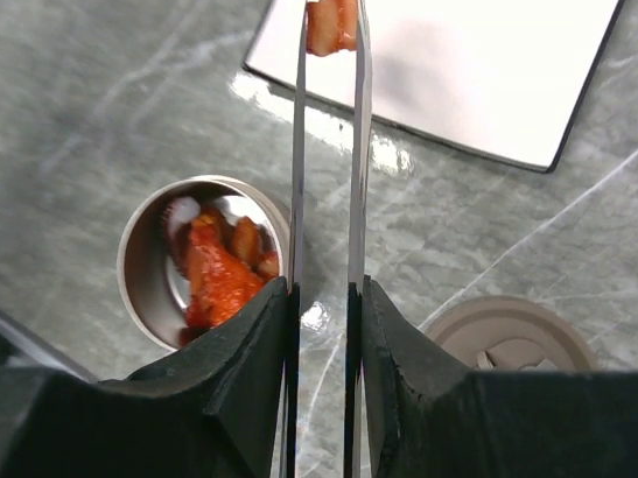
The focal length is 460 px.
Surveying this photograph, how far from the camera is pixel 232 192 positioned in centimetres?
32.0

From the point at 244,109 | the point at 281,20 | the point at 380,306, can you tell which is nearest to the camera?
the point at 380,306

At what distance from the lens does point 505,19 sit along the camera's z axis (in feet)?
0.922

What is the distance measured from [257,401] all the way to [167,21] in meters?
0.343

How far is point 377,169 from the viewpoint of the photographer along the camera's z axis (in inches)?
12.31

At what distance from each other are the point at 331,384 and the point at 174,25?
11.49 inches

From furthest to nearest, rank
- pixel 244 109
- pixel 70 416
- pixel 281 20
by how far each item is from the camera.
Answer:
pixel 244 109 > pixel 281 20 > pixel 70 416

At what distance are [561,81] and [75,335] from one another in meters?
0.394

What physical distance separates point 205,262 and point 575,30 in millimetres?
264

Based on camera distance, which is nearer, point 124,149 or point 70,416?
point 70,416

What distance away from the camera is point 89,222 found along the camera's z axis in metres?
0.367

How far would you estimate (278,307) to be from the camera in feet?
0.401

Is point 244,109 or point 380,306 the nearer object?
point 380,306

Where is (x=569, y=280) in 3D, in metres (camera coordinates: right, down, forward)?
(0.159, 0.026, 0.283)

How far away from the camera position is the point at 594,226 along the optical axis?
0.917 ft

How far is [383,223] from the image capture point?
0.312 metres

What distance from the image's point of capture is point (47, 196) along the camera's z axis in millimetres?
377

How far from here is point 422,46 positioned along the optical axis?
0.963 feet

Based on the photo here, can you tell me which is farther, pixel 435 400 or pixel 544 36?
pixel 544 36

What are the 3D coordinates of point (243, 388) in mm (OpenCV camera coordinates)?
(-13, 27, 82)

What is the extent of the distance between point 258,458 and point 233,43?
31.3 centimetres

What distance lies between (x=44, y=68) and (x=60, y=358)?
235 mm

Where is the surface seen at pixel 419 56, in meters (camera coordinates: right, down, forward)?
(0.065, -0.119, 0.294)
